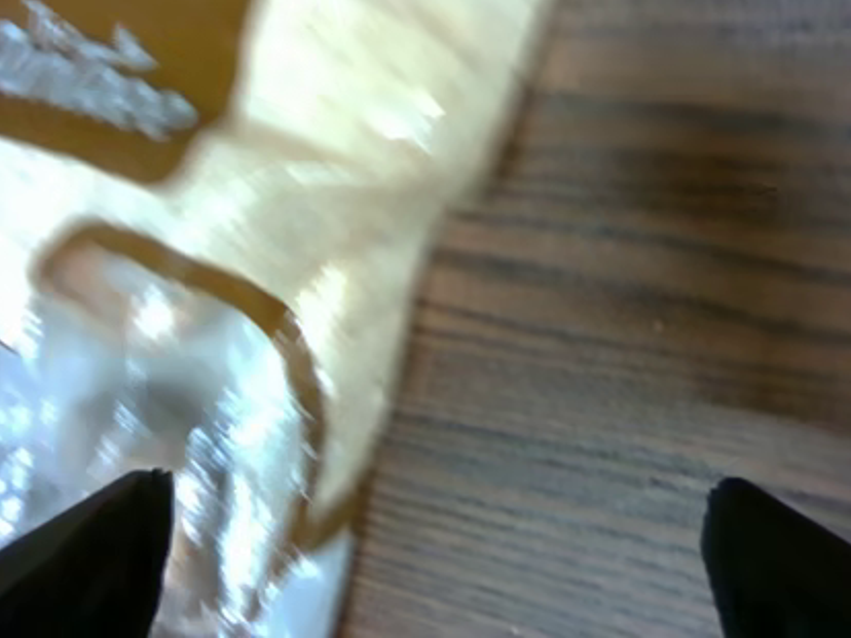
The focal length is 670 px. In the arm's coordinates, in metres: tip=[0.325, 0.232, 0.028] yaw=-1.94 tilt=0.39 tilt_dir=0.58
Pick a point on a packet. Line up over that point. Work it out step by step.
Packet: pixel (208, 73)
Where the gripper would land: (502, 410)
Offset right in the picture ≈ -0.056 m
Offset up in the picture ≈ 0.063 m
Picture right, in the arm's axes = (cos(yaw), sin(yaw)) = (cos(-1.94), sin(-1.94)) = (-0.361, -0.933)
Picture up, in the arm's axes = (-sin(yaw), cos(yaw)) = (0.933, -0.361)
Move = offset right · picture right + offset up · picture up = -0.056 · (-0.361, -0.933) + 0.063 · (0.933, -0.361) = (0.079, 0.030) m
New position = tip + move = (0.325, 0.232) + (0.079, 0.030) = (0.404, 0.262) m
Distance to move = √(0.079² + 0.030²) = 0.085 m
Already lined up (within 0.02 m)? 0.085 ≥ 0.02, so no
